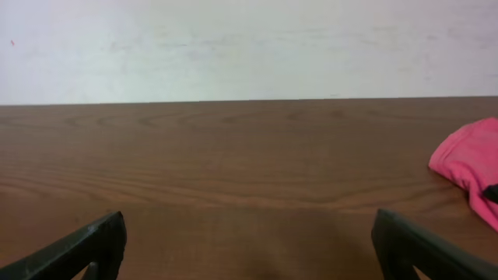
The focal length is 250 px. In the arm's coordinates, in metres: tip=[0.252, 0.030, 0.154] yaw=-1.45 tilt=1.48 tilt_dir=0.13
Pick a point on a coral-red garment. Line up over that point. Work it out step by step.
Coral-red garment: pixel (464, 159)
Where the gripper would land: below the picture
Error right in the picture ≈ 0.282 m
Error up in the picture ≈ 0.222 m
Picture right, in the arm's axes = (cos(yaw), sin(yaw)) = (cos(-1.45), sin(-1.45)) = (0.121, -0.993)
Picture up, in the arm's axes = (-sin(yaw), cos(yaw)) = (0.993, 0.121)
Move = error right * picture right + error up * picture up = 0.282 * (0.121, -0.993) + 0.222 * (0.993, 0.121) = (0.255, -0.253) m
Target = tip + move = (0.252, 0.030) + (0.255, -0.253) = (0.507, -0.223) m
Length of the move = sqrt(0.255^2 + (-0.253)^2) = 0.359 m
Lined up already (within 0.02 m)? 0.359 >= 0.02, so no
